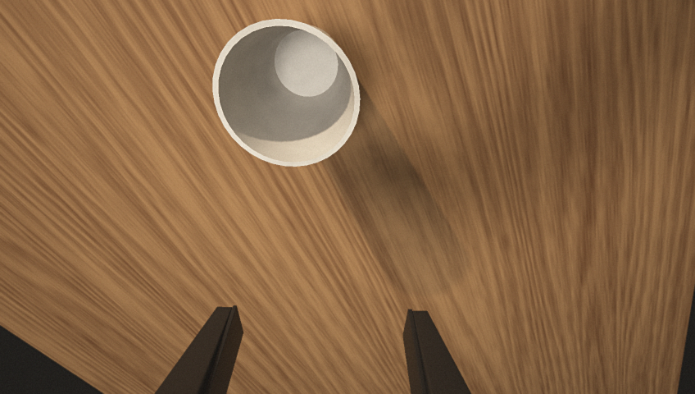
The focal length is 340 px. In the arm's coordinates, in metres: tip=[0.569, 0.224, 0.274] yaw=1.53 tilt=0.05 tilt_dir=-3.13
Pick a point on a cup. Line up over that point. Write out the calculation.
Cup: at (286, 92)
Going straight down, the gripper lands at: (340, 102)
Offset right in the picture ≈ -0.043 m
Offset up in the picture ≈ 0.010 m
Picture right, in the arm's axes = (cos(yaw), sin(yaw)) = (cos(1.53), sin(1.53)) = (0.041, 0.999)
Picture up, in the arm's axes = (-sin(yaw), cos(yaw)) = (-0.999, 0.041)
Move = offset right * picture right + offset up * picture up = -0.043 * (0.041, 0.999) + 0.010 * (-0.999, 0.041) = (-0.012, -0.043) m
Target = tip + move = (0.569, 0.224) + (-0.012, -0.043) = (0.557, 0.181) m
Distance to move = sqrt((-0.012)^2 + (-0.043)^2) = 0.045 m
Lined up to begin with (within 0.02 m)? 0.045 >= 0.02, so no
